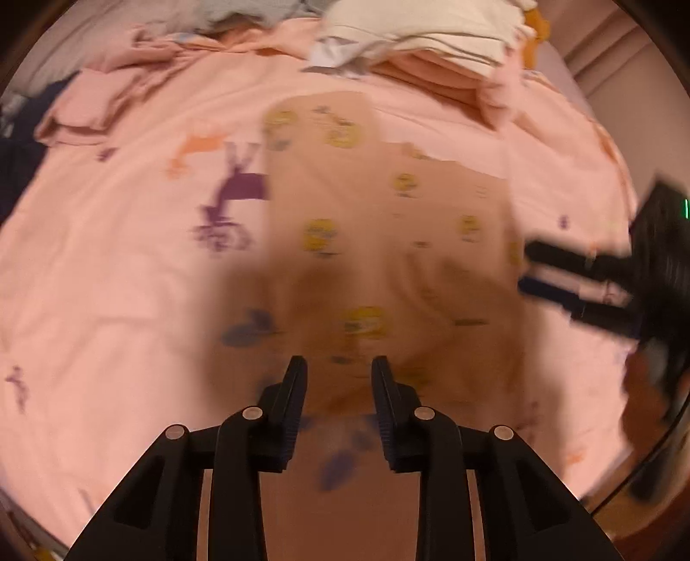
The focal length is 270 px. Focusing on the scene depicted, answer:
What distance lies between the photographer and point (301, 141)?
0.20m

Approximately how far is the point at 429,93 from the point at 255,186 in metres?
0.25

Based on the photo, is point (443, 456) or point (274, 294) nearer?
point (443, 456)

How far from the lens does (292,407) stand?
0.09 m

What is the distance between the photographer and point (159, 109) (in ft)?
0.57

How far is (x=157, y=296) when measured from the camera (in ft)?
0.50

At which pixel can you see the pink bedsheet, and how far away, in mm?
(129, 268), 150 mm

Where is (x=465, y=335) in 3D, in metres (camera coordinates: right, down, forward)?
(0.096, 0.032, 0.194)

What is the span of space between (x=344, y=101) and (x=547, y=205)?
0.28 m

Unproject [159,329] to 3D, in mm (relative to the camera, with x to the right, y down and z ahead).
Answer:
(-129, 24, 149)

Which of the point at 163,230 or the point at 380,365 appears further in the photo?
the point at 163,230

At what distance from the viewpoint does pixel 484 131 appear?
25.2 centimetres

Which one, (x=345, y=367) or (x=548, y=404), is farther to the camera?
(x=548, y=404)

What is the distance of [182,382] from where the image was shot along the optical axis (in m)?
0.14

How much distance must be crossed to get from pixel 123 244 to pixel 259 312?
0.426 feet

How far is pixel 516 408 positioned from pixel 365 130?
0.968 ft

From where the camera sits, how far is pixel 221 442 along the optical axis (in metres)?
0.06

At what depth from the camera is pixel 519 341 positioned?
204mm
